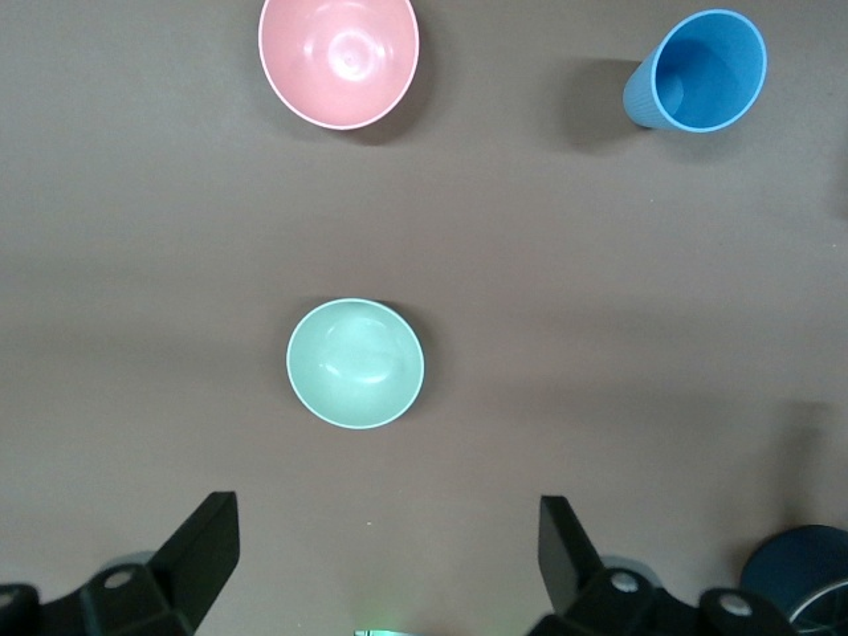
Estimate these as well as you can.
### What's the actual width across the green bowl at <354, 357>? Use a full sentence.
The width of the green bowl at <354, 357> is 14.0 centimetres.

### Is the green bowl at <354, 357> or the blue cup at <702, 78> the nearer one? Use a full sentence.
Of the green bowl at <354, 357> and the blue cup at <702, 78>, the shallower in depth is the blue cup.

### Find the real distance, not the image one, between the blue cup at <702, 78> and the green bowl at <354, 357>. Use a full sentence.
The vector from the blue cup at <702, 78> to the green bowl at <354, 357> has a length of 42.2 centimetres.

